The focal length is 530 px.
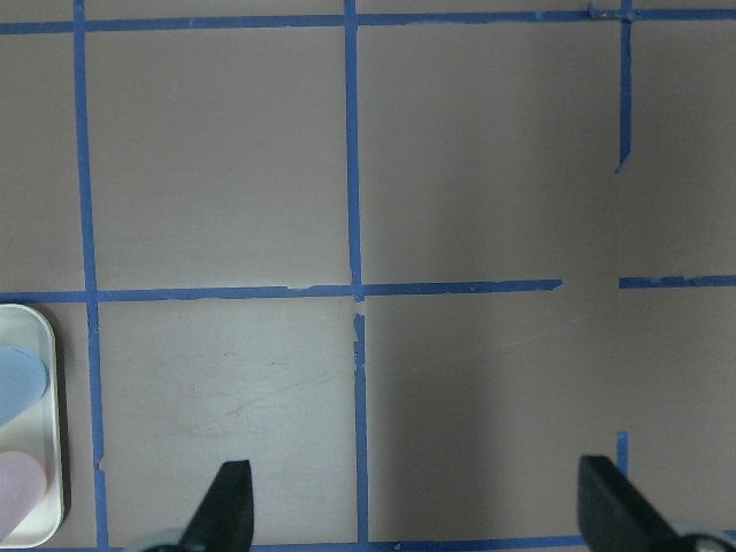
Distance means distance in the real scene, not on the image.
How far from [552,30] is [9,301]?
1.799ft

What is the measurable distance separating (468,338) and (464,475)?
0.129m

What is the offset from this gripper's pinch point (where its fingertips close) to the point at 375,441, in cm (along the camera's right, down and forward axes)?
(-1.0, 9.5, 33.2)

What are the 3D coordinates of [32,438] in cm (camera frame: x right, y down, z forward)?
(-31.2, 15.0, 48.6)

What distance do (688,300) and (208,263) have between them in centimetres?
43.9

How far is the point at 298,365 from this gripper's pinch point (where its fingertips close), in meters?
0.339

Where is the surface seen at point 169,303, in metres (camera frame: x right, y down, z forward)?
(-0.185, 0.025, 0.485)

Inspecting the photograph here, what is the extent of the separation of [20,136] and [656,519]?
21.76 inches

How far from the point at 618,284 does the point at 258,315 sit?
33.0 cm

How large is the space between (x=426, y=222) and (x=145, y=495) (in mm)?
363

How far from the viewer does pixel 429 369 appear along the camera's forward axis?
48.9 centimetres

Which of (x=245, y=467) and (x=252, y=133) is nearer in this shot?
(x=245, y=467)

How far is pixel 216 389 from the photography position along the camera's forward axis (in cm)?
48.9

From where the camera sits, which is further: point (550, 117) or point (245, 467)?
point (550, 117)

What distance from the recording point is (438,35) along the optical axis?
0.473 m

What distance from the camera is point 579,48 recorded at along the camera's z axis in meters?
0.474

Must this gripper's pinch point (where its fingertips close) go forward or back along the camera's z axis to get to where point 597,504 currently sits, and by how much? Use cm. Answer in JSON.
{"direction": "back", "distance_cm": 2.7}

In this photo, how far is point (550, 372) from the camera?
490 mm

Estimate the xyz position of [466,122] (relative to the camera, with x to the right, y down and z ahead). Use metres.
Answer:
(0.084, -0.137, 0.478)

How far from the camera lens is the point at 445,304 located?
0.486 metres

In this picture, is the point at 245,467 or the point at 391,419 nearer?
the point at 245,467

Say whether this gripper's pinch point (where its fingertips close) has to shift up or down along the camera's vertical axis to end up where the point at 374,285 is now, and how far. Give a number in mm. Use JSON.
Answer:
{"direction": "up", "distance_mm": 49}

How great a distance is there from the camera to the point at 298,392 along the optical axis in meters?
0.490

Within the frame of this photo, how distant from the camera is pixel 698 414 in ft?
1.616

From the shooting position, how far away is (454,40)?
1.554 feet
